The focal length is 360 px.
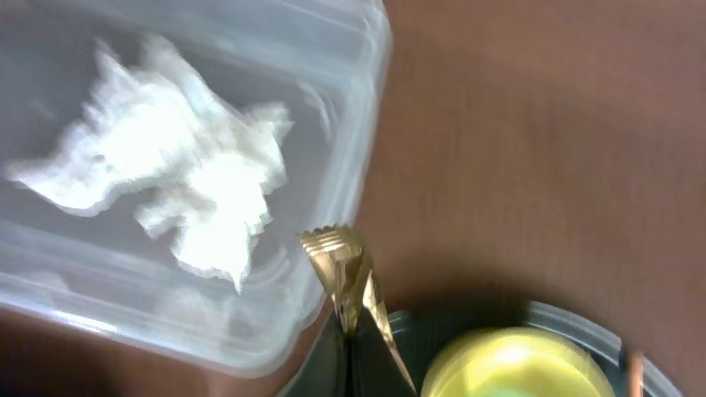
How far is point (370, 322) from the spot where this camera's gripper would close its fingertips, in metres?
0.015

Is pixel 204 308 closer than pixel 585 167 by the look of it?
Yes

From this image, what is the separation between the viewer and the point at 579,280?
0.894 feet

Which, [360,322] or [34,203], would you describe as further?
[34,203]

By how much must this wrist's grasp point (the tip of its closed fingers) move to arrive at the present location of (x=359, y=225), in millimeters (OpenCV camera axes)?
(5, -15, 170)

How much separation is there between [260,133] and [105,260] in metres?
0.140

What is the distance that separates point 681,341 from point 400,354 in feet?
0.717

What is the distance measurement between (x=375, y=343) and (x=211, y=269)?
20.3cm

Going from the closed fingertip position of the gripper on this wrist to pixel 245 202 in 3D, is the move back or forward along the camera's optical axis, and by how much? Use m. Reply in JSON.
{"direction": "forward", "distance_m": 0.149}

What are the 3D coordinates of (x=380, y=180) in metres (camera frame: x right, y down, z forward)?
(0.020, -0.015, 0.271)

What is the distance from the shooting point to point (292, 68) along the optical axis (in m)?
0.270

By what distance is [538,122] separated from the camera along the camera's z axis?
285mm

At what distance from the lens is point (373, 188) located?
0.270 meters

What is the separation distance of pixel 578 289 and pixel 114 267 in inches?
13.40

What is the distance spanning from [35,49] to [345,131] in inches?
9.13

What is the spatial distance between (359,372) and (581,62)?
13.06 inches

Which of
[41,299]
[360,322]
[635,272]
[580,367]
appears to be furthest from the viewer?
[635,272]

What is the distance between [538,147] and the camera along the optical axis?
283mm

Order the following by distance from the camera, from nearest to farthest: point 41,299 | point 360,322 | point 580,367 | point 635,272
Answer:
1. point 360,322
2. point 580,367
3. point 41,299
4. point 635,272

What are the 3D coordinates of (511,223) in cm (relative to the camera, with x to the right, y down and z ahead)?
(12.1, 1.8, 27.4)

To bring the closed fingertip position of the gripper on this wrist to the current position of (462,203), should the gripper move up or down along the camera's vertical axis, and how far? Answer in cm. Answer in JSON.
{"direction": "up", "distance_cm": 3.1}

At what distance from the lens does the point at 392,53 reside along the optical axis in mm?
283

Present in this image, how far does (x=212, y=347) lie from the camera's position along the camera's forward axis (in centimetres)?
24.8

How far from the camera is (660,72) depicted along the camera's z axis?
298 millimetres

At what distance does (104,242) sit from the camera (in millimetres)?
246

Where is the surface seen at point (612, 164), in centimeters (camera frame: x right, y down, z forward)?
(20.8, -2.8, 28.6)
